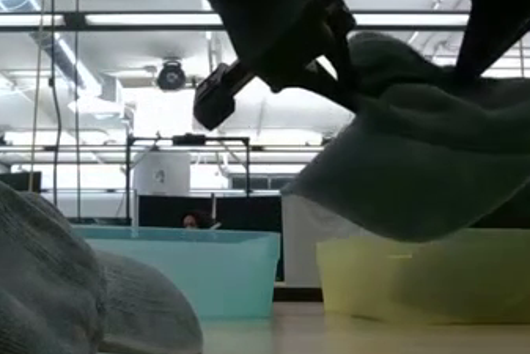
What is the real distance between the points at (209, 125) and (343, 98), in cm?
10.2
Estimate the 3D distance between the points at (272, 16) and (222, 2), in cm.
5.0
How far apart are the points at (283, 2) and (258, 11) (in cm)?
1.9
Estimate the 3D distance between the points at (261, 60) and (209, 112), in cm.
8.5
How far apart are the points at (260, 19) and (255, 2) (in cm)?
1.7
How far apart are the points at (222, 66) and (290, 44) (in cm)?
9.9
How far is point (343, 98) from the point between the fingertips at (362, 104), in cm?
2.1
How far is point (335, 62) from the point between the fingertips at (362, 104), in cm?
4.9
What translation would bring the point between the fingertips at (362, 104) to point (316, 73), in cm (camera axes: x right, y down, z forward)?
-4.0, -1.6, -2.8
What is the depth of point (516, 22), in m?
0.380
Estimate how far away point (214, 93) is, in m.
0.365
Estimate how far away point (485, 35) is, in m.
0.396
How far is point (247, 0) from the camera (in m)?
0.311
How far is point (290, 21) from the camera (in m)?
0.277
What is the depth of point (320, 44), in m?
0.293
